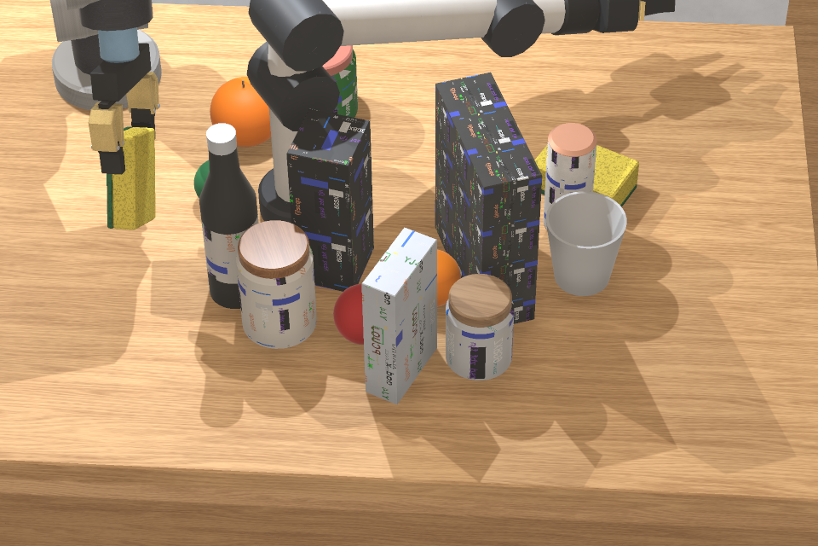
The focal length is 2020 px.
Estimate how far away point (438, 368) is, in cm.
213.7
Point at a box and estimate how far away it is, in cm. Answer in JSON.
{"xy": [400, 315], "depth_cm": 201.4}
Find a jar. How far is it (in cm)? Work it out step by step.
Location: (276, 284)
Edges: (272, 220), (280, 348)
Apparent size = sqrt((280 - 272)**2 + (348 - 220)**2) = 128 px
Real size ~ 13.9 cm
Distance = focal length * real size / apparent size = 2020 * 13.9 / 128 = 219.4 cm
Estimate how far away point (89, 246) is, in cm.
226.5
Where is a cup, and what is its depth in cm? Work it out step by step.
Location: (584, 241)
Edges: (586, 191), (586, 295)
Apparent size = 295 - 191 = 104 px
Real size ~ 11.3 cm
Distance = focal length * real size / apparent size = 2020 * 11.3 / 104 = 219.5 cm
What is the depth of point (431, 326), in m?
2.114
